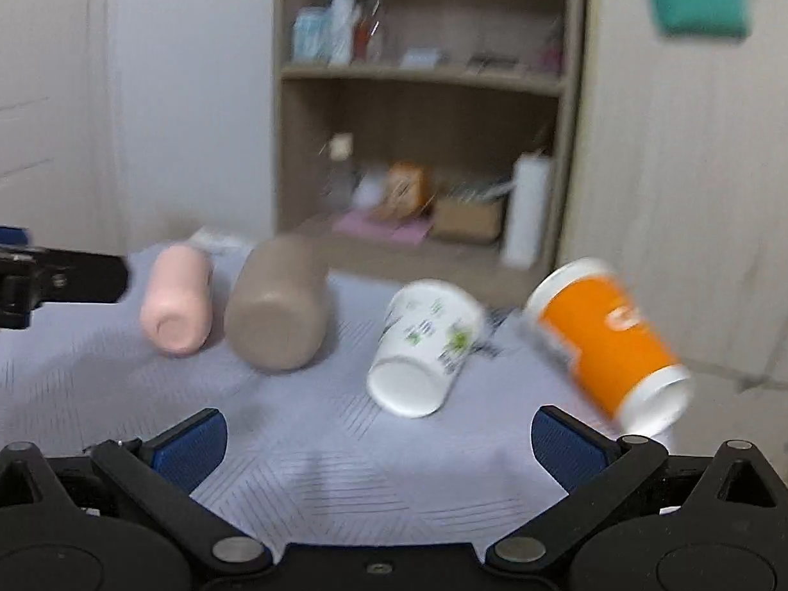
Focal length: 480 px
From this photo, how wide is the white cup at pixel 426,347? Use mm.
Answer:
About 60 millimeters, judging by the image.
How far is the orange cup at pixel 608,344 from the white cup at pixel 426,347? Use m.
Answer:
~0.132 meters
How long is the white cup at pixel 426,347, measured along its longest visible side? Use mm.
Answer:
Somewhere around 104 millimeters.
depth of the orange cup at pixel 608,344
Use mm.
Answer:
About 311 millimeters.
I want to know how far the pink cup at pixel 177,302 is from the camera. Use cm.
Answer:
Looks like 34.4 centimeters.
